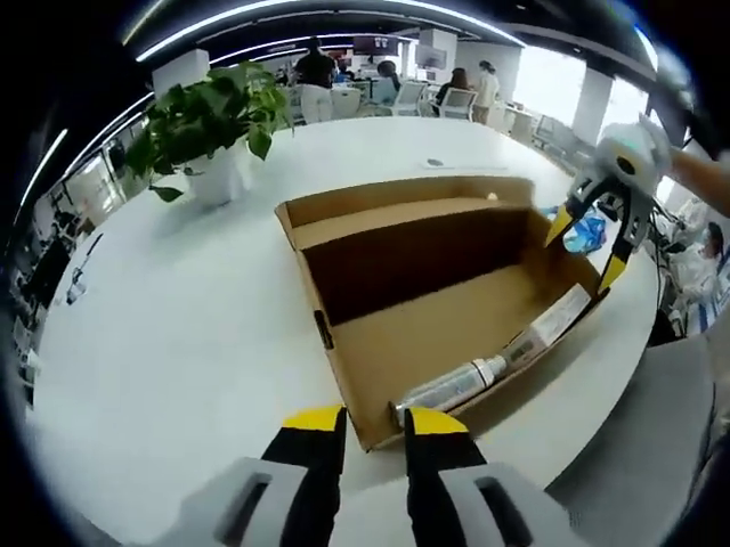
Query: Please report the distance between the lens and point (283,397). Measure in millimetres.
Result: 199 millimetres.
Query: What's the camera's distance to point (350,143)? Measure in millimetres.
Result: 581 millimetres.
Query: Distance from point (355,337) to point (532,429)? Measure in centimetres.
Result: 20.7 centimetres.
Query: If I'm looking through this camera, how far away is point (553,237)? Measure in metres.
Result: 0.207 metres.
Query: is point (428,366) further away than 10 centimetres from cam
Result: Yes.
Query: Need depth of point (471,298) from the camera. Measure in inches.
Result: 10.5 inches.
